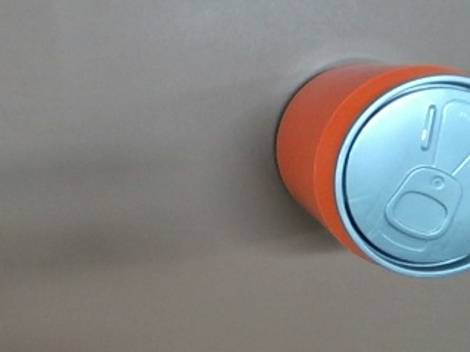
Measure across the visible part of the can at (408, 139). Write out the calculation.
Real size ≈ 17.3 cm
Edge pixels: (405, 272), (410, 65)
Size in the image = √((410 - 405)² + (272 - 65)²) = 207 px
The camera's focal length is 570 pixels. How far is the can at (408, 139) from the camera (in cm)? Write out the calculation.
Depth = focal length × real size / size in the image = 570 × 17.3 / 207 = 47.6 cm
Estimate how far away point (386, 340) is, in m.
0.700
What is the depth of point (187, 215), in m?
0.675
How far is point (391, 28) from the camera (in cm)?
63.3
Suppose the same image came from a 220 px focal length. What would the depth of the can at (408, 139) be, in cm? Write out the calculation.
Depth = focal length × real size / size in the image = 220 × 17.3 / 207 = 18.4 cm
